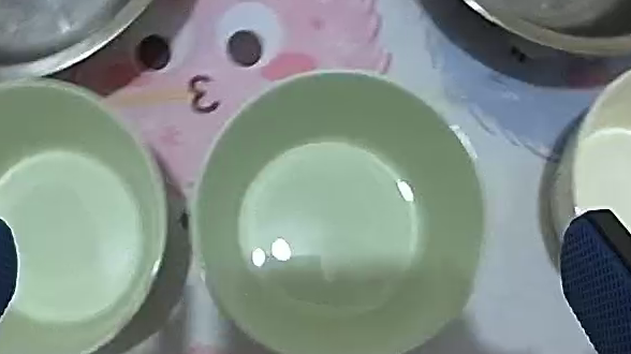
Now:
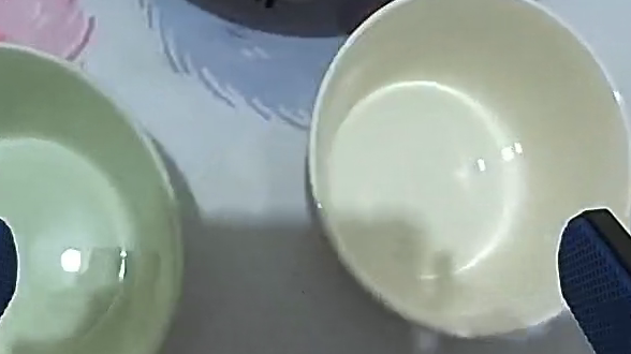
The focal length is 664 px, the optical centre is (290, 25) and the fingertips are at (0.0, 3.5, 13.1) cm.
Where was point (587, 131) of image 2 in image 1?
out of view
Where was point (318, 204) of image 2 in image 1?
[555, 217]
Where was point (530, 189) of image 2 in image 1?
out of view
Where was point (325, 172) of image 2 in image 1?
[567, 195]
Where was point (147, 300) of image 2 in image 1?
[445, 277]
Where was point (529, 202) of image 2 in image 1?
out of view
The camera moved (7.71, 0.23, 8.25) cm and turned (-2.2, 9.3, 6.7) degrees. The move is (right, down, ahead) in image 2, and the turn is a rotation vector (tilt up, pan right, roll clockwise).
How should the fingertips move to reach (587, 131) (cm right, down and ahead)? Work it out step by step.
Same point in image 1: out of view, so can't triangulate
Estimated depth ≈ 22.3 cm
Right of the camera ≈ 10.8 cm
Down from the camera ≈ 3.9 cm
From the fingertips = (right, down, depth) - fingertips = (10.8, 3.9, 22.3) - (0.0, 3.5, 13.1) = (10.8, 0.4, 9.2) cm
Would the fingertips close on that exact spot? no
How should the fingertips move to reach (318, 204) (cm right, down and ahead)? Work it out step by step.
Same point in image 1: (555, 217)
Lens distortion: too large to triangulate
Estimated depth ≈ 20.0 cm
Right of the camera = (x - centre x) * depth / focal length = (318 - 290) * 20.0 / 664 = 0.8 cm
Down from the camera = (y - centre y) * depth / focal length = (204 - 25) * 20.0 / 664 = 5.4 cm
From the fingertips = (right, down, depth) - fingertips = (0.8, 5.4, 20.0) - (0.0, 3.5, 13.1) = (0.8, 1.9, 6.9) cm
Would the fingertips close on that exact spot? no
